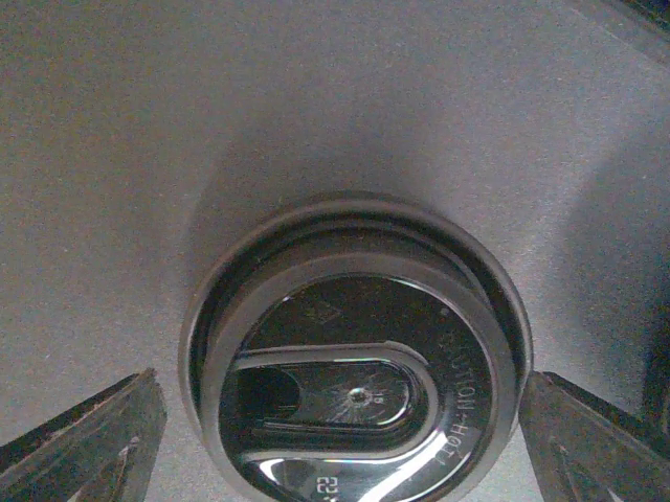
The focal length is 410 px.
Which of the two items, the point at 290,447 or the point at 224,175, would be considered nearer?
the point at 290,447

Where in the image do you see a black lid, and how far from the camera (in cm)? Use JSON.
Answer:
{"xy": [356, 356], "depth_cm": 8.6}

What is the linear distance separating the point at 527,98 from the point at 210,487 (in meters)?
0.15

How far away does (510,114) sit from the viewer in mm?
109

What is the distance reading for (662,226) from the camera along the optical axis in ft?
0.38

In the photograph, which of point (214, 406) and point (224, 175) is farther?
point (224, 175)

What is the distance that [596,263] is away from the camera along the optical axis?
0.385 ft

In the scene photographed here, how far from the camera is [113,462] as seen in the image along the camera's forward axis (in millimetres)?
80

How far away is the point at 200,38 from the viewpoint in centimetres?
10.4

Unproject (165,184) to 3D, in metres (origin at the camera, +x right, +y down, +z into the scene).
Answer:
(-0.045, -0.019, 0.112)

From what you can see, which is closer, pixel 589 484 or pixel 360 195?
pixel 589 484

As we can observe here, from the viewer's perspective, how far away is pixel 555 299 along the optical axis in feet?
0.39

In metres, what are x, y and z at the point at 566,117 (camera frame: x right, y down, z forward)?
(0.064, -0.036, 0.109)

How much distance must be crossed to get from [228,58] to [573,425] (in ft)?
0.37

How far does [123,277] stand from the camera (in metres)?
0.12

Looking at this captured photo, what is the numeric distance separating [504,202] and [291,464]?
0.284 ft

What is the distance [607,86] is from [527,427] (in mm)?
90

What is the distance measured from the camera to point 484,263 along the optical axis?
11.3cm
